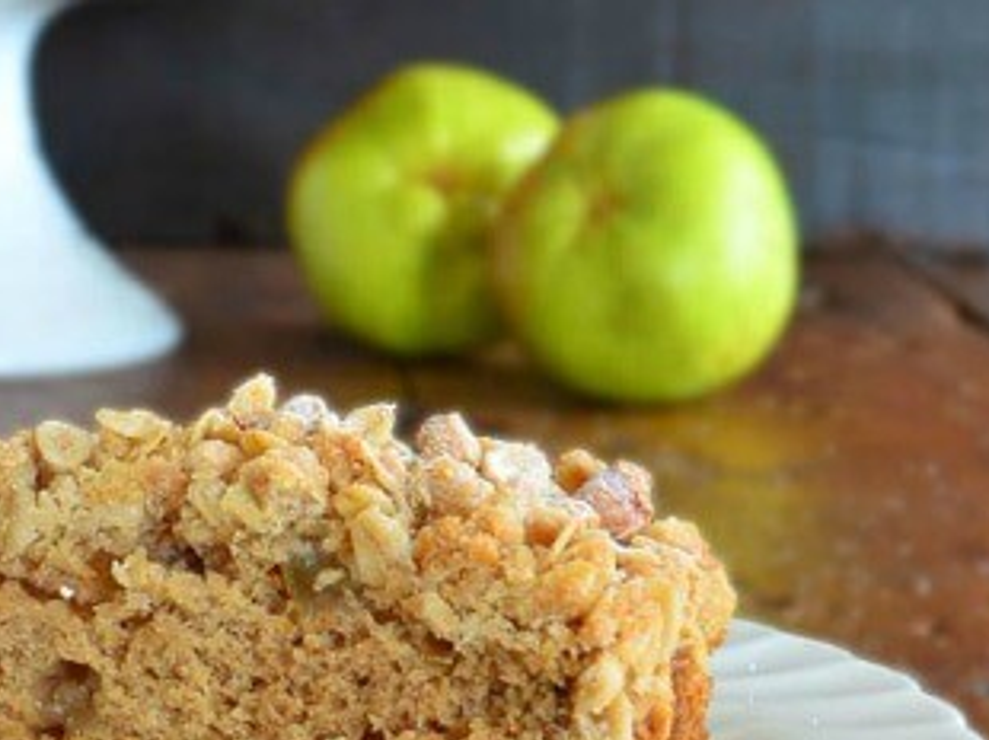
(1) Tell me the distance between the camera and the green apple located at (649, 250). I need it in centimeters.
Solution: around 92.3 cm
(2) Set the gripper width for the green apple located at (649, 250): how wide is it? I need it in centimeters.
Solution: around 7.4 cm
